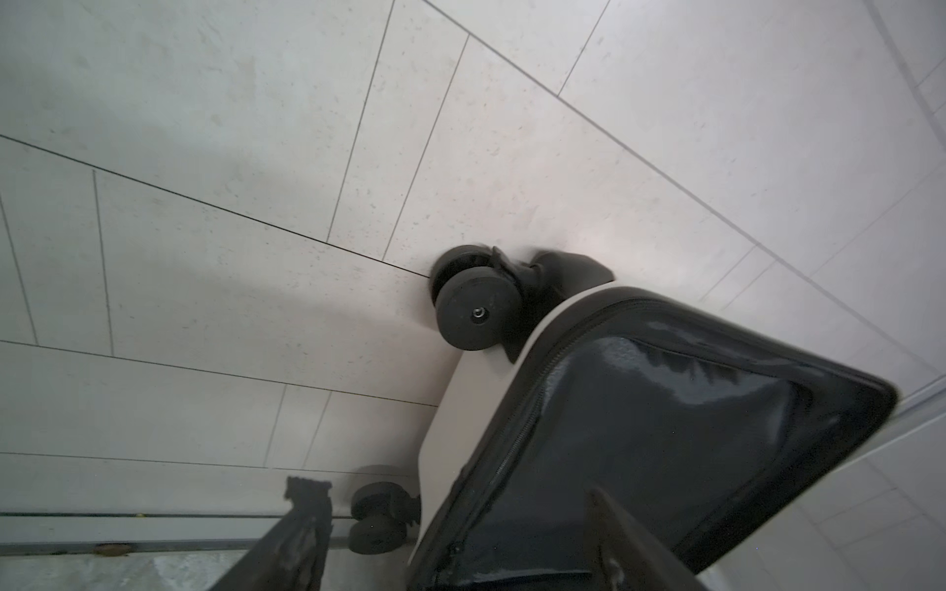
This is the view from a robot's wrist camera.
The camera is separated from the luggage located at (460, 409) by twenty-eight centimetres.
In the photo, the black wheel located at (475, 312) is found to the right of the gripper.
To be level with the black wheel located at (475, 312), the gripper must still advance fourteen centimetres.
